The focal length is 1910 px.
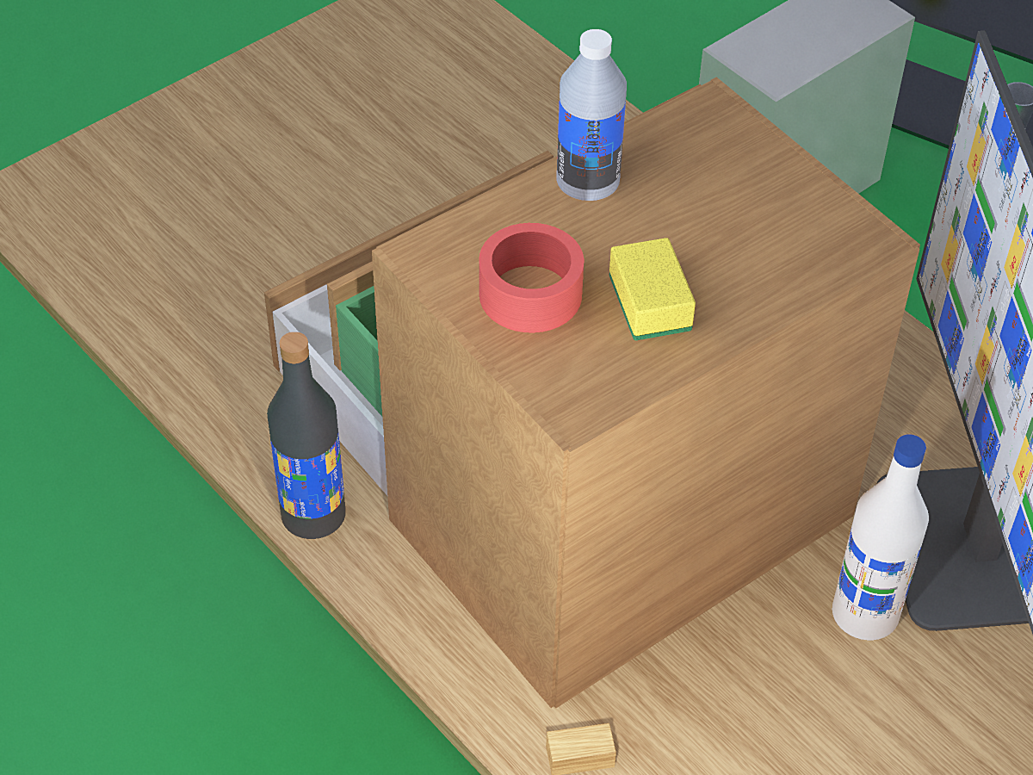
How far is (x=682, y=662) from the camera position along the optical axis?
2110mm

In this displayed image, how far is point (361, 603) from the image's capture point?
2155mm

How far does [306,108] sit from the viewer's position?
2.694 meters

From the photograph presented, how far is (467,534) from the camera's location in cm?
203.5

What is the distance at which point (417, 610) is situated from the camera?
2150 millimetres

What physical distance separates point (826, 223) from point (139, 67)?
2403mm

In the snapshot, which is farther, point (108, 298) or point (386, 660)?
point (108, 298)

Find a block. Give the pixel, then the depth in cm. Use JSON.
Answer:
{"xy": [580, 749], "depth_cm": 200.1}

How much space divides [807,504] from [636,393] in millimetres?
440

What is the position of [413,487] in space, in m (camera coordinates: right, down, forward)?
(-0.114, 0.111, 2.110)

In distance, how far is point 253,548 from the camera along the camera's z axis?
126.18 inches

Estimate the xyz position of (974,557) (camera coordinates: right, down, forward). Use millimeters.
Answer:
(527, 196, 2194)

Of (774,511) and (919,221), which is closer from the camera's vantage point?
(774,511)

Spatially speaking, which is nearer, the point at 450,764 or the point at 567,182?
the point at 567,182

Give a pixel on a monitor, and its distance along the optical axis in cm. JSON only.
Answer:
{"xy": [981, 365], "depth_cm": 208.7}

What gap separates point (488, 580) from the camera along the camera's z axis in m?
2.048

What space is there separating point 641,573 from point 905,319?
0.655m

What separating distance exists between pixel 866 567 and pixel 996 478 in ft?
0.576

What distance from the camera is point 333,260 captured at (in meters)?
2.301
